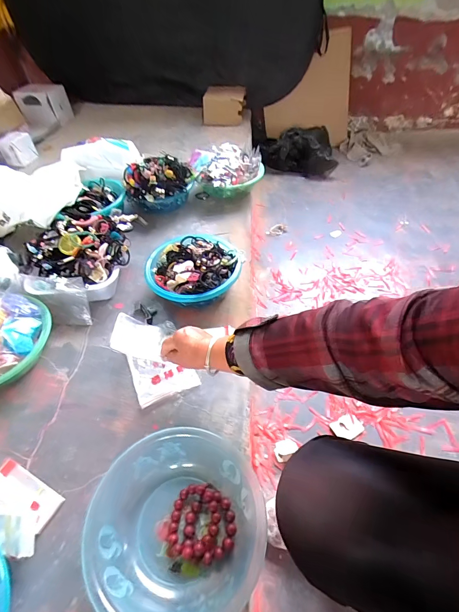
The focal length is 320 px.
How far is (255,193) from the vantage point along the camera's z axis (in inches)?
58.64

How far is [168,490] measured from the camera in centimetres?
50.7

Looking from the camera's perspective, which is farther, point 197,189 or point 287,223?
point 287,223

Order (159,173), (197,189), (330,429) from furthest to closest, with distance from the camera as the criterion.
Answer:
1. (197,189)
2. (159,173)
3. (330,429)

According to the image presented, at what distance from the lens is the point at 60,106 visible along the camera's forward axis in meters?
1.653

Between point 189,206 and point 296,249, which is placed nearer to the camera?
point 189,206

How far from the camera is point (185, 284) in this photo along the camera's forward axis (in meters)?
0.733

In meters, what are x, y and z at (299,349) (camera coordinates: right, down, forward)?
(0.083, 0.052, 0.381)

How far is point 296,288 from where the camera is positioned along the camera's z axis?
1058mm

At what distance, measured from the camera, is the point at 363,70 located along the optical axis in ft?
5.567

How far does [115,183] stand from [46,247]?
1.341ft

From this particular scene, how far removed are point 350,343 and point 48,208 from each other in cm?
99.0

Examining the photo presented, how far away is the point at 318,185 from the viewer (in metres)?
1.548

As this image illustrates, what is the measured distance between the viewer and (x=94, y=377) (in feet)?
2.110

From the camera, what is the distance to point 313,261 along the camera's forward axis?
1.158 meters

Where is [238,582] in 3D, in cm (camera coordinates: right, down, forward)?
(1.1, 34.5, 39.6)

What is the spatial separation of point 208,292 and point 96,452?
0.366m

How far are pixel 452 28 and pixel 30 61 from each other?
224.5cm

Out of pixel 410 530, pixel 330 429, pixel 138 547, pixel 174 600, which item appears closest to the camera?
pixel 410 530

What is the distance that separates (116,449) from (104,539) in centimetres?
13.8

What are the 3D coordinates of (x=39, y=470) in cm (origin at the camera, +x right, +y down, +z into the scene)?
(-31.1, 26.9, 52.1)

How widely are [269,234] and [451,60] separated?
1423 mm

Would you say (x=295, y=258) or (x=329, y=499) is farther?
(x=295, y=258)
